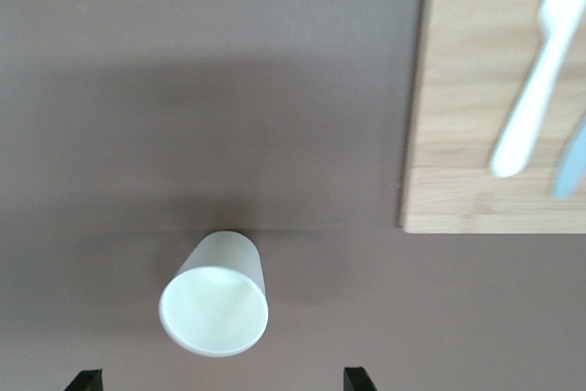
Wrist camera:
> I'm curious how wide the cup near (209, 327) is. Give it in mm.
74 mm
